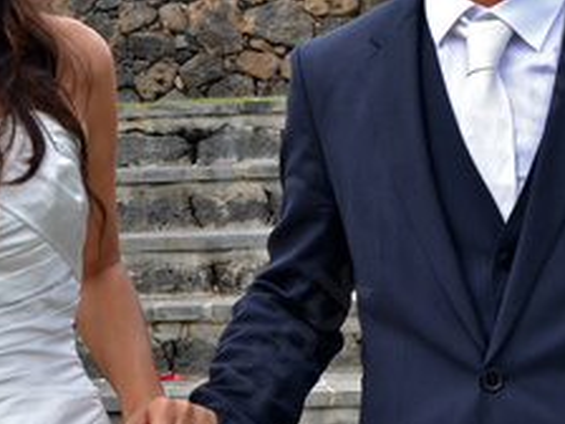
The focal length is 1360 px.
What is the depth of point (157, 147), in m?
5.637
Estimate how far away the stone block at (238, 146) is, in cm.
559.8
